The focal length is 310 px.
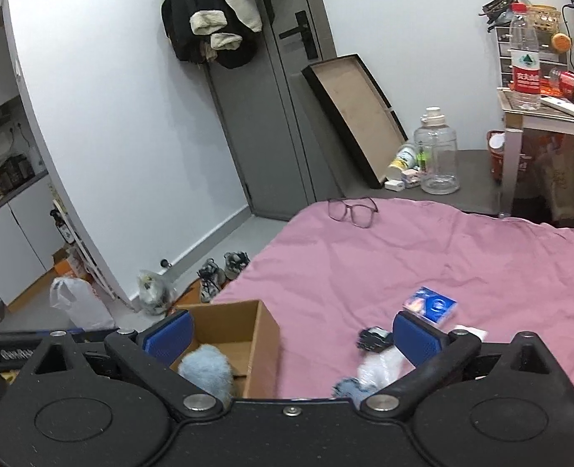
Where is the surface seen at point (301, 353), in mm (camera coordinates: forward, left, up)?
(449, -22, -182)

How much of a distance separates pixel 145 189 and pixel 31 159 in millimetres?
1611

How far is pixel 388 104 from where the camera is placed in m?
1.059

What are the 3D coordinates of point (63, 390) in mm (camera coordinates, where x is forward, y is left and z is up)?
(49, 50, -34)

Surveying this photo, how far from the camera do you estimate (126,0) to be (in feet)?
3.371

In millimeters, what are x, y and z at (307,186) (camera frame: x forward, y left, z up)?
(1569, -106, 240)

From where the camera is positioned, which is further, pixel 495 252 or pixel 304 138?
pixel 304 138

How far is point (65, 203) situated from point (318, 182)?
4.016 feet

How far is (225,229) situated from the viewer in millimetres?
1792

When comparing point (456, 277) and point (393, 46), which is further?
point (393, 46)

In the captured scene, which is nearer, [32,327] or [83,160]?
[83,160]

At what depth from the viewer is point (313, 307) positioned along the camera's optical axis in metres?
0.525

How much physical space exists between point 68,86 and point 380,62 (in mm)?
1274

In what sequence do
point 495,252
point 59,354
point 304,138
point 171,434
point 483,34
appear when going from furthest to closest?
1. point 304,138
2. point 483,34
3. point 495,252
4. point 59,354
5. point 171,434

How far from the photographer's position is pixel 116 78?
1138 millimetres

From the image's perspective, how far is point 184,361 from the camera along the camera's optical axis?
0.398 m

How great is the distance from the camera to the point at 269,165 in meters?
1.646

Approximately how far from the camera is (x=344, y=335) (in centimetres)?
45.4

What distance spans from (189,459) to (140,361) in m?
0.037

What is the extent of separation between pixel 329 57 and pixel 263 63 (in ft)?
1.148

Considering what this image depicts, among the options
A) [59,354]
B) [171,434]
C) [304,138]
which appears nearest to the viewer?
[171,434]

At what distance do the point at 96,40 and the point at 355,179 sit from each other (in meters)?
1.275

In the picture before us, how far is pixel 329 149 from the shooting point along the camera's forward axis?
86.1 centimetres
